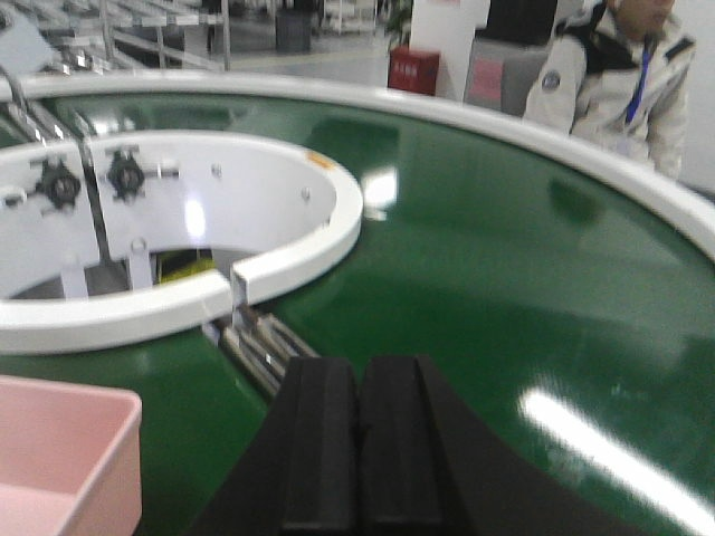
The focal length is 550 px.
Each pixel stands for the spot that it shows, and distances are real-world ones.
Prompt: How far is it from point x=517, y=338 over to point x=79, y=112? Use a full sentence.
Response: The distance separating point x=517, y=338 and point x=79, y=112 is roughly 1.128m.

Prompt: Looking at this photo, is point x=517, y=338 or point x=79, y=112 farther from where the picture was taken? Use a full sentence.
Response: In terms of distance to the camera, between point x=517, y=338 and point x=79, y=112 the larger belongs to point x=79, y=112.

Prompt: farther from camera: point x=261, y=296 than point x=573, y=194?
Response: no

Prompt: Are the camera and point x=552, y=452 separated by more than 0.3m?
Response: yes

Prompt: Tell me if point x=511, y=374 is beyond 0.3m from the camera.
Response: yes

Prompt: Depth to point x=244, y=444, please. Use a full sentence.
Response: The depth of point x=244, y=444 is 0.458m.

